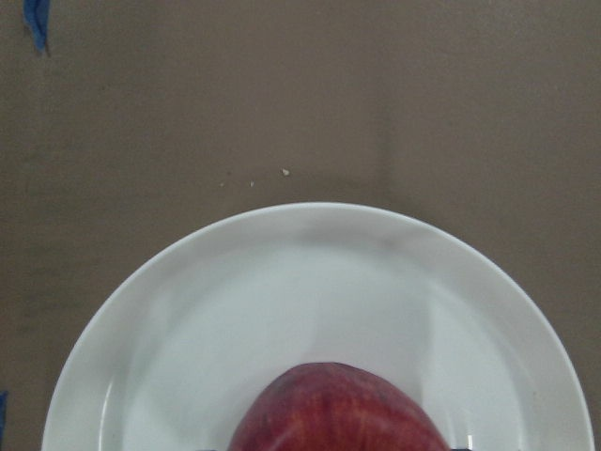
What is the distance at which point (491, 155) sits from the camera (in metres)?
0.17

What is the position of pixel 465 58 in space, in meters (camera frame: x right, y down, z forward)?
(0.063, -0.065, 0.168)

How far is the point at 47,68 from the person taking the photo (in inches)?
6.54

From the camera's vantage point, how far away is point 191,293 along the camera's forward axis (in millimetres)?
160

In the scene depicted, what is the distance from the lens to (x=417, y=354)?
164 millimetres

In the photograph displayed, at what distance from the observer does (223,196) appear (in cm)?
16.7

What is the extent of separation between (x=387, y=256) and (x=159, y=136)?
0.320 feet

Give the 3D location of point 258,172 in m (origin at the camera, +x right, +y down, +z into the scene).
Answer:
(-0.016, -0.021, 0.167)

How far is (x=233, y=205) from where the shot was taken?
16.7 centimetres

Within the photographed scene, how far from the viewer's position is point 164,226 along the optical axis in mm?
167

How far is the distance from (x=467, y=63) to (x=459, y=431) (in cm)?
14.0

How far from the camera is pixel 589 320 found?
0.551 ft

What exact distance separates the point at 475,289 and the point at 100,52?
0.17 meters

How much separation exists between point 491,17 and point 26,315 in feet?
0.70

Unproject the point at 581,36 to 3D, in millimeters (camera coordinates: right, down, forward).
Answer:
(109, -74, 168)

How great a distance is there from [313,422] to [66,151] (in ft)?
0.43

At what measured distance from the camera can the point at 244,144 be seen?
0.548 ft

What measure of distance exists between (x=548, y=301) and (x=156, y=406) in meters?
0.15
